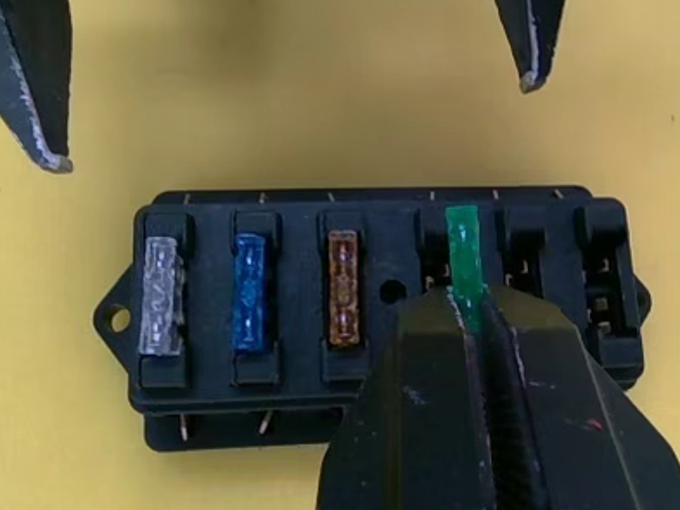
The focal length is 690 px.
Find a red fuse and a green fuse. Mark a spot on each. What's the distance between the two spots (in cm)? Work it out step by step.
Red fuse: at (345, 334), depth ≈ 11.5 cm
Green fuse: at (468, 286), depth ≈ 10.3 cm
Gap across the image ≈ 2.1 cm
Depth gap = 11.5 − 10.3 = 1.2 cm
Distance = √(gap across the image² + depth gap²) = √(2.1² + 1.2²) = 2.4 cm
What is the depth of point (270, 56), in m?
0.152
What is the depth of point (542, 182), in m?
0.153
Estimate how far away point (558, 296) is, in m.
0.123
